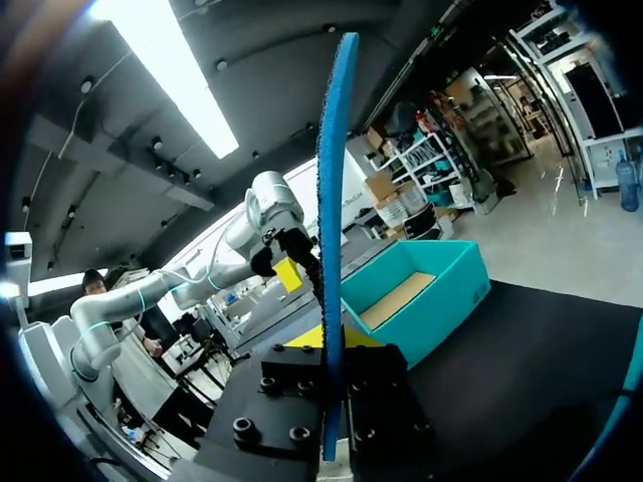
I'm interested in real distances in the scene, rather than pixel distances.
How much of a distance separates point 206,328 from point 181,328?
10.898ft

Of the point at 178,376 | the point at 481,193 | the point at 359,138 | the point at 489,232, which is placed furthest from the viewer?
the point at 359,138

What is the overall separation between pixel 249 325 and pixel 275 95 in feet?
11.22

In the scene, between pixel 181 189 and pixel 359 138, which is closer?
pixel 181 189

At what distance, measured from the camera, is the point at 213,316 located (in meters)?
1.83

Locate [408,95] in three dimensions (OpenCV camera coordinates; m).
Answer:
(1.080, -2.250, 2.408)

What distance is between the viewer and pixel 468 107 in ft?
11.81

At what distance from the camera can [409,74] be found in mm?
2581

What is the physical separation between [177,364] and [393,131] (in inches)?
283.04

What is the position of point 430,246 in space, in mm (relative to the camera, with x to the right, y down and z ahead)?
(270, -3, 561)

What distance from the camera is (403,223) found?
1.47 m

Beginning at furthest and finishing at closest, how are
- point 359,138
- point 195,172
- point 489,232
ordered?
point 359,138
point 195,172
point 489,232

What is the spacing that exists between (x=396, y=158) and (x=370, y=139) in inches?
43.65

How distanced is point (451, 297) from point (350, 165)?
5.04m

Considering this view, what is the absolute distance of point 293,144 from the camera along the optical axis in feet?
15.25

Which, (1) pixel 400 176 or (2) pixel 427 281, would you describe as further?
(1) pixel 400 176

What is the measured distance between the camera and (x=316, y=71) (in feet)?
8.65

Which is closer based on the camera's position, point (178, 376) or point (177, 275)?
point (177, 275)

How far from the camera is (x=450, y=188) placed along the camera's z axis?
2.97 m

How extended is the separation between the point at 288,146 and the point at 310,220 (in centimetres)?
193.9

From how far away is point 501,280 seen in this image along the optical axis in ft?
4.25

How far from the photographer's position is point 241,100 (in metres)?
2.39

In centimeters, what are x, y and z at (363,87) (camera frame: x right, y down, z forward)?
(52.1, -301.8, 313.9)
